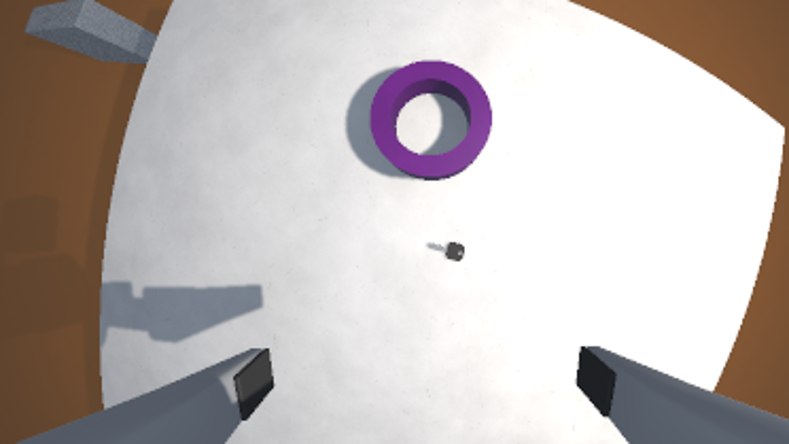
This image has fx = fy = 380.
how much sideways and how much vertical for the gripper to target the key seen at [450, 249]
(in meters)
Right by 0.03 metres and up by 0.01 metres.
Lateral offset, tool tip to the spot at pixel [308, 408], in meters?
Left by 0.14 metres.
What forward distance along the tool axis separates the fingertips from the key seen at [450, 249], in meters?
Roughly 0.28 metres.
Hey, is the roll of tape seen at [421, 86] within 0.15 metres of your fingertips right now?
Nope.
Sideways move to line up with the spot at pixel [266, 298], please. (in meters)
Left by 0.18 metres.
